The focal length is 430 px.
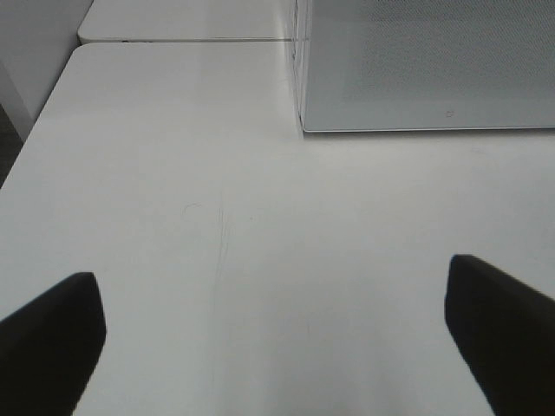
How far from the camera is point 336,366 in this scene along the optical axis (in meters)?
0.352

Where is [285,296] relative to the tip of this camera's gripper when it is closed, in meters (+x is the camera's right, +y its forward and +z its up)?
(0.009, 0.275, -0.068)

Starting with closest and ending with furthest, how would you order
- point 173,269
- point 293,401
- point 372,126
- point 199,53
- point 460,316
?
point 460,316, point 293,401, point 173,269, point 372,126, point 199,53

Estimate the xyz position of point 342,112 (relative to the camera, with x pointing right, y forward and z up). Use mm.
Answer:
(79, 503, 90)

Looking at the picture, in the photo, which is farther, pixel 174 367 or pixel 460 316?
pixel 174 367

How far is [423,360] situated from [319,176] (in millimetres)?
225

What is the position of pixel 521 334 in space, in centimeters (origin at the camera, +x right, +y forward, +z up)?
(5.1, 9.0, -3.0)

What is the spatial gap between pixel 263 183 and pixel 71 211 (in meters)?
0.209

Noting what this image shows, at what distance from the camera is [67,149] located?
53.1 centimetres

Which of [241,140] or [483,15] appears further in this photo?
[241,140]

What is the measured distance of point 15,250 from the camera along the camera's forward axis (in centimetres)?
42.8

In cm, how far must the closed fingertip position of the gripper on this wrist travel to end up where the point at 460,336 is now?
5.0

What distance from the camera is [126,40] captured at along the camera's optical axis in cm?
71.2

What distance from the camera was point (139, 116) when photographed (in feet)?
1.894

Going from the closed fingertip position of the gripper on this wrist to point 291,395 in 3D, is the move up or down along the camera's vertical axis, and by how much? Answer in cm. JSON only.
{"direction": "down", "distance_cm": 12.9}

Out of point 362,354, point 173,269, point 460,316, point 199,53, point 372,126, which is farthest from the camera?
point 199,53

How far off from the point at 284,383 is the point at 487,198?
11.98 inches

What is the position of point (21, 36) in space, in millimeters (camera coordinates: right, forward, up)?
(-317, 538, 190)

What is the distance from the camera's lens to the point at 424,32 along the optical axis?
0.432 meters

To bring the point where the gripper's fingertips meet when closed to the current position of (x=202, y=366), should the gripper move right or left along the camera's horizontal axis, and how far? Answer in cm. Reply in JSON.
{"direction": "left", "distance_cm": 6.0}

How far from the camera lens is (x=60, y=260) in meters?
0.421

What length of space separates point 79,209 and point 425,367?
374 millimetres

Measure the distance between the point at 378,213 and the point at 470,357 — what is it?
1.182 feet

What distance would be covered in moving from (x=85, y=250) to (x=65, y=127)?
20.9cm

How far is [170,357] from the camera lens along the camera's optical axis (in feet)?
1.171

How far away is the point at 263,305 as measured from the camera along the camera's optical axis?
1.277 ft
